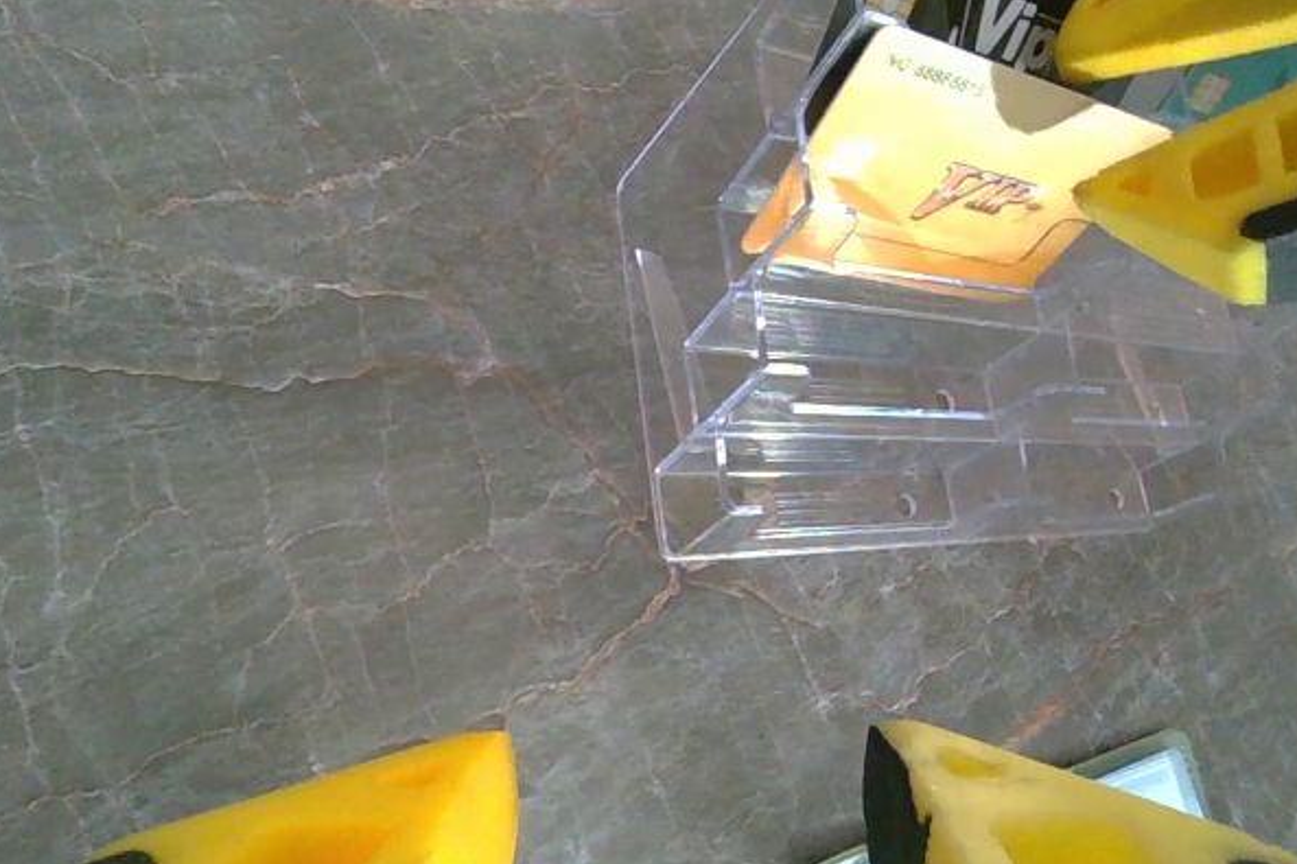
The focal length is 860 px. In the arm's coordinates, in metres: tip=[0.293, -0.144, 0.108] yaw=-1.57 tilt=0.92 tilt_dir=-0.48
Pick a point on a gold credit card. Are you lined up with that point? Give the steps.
Gold credit card: pixel (945, 154)
Where the gripper would land, going straight down: (446, 758)
Gap right in the picture ≈ 0.072 m
Gap up in the picture ≈ 0.117 m
Picture right, in the arm's axes = (cos(yaw), sin(yaw)) = (cos(-1.57), sin(-1.57)) = (0.001, -1.000)
Picture up, in the arm's axes = (-sin(yaw), cos(yaw)) = (1.000, 0.001)
Move = gap right × picture right + gap up × picture up = 0.072 × (0.001, -1.000) + 0.117 × (1.000, 0.001) = (0.117, -0.072) m
Target = tip + move = (0.293, -0.144) + (0.117, -0.072) = (0.410, -0.216) m
Distance to move = √(0.117² + (-0.072)²) = 0.137 m
Lined up (within 0.02 m)? 0.137 ≥ 0.02, so no
